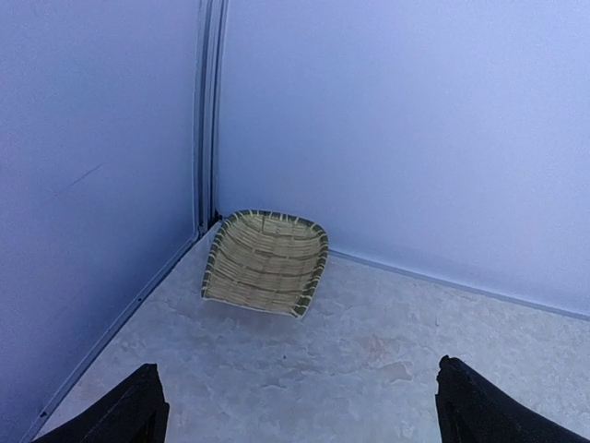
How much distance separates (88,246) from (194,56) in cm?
31.1

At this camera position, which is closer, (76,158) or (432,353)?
(76,158)

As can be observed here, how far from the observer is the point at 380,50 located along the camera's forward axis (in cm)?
39.2

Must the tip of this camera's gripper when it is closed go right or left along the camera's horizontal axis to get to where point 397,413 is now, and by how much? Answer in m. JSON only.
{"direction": "right", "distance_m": 0.111}

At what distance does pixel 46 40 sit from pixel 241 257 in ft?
1.243

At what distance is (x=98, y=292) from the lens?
353 mm

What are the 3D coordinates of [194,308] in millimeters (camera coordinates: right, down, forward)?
(-131, 111, 396)

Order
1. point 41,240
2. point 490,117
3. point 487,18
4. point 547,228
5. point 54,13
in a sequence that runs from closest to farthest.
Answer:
point 54,13, point 41,240, point 487,18, point 490,117, point 547,228

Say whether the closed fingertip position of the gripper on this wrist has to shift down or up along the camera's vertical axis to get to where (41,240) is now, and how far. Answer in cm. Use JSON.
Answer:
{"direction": "up", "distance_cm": 3.3}

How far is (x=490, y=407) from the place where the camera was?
0.201 ft

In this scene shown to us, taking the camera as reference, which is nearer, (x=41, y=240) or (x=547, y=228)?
(x=41, y=240)

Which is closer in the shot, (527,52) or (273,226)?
(527,52)

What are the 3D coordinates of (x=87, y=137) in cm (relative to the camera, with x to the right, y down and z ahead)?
(-21.7, -8.7, 28.3)

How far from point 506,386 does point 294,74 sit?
0.528 meters

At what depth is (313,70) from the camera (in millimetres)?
431

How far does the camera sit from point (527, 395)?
1.040ft

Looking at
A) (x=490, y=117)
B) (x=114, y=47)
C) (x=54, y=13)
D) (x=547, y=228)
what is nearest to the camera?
(x=54, y=13)

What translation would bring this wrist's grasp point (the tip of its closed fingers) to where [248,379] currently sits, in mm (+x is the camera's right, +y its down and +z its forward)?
(-53, 120, 229)

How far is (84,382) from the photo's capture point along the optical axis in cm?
27.3

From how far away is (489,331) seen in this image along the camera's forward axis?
418 millimetres

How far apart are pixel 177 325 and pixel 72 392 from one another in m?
0.157

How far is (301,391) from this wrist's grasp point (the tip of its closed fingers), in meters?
0.262

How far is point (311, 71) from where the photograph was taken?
43.3cm

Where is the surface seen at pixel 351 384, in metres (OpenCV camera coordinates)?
(0.063, 0.183, 0.334)

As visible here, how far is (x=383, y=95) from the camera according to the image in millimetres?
422

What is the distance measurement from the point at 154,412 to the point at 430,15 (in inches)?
18.93

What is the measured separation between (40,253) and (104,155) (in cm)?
13.1
